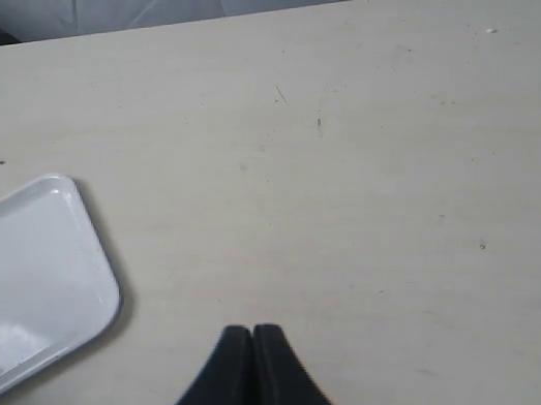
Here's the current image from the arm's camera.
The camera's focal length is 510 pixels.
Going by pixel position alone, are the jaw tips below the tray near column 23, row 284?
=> yes
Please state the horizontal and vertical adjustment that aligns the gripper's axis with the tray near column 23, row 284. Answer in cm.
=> left 20.1 cm, down 13.5 cm
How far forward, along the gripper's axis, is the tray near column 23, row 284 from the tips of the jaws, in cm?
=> 30.9 cm
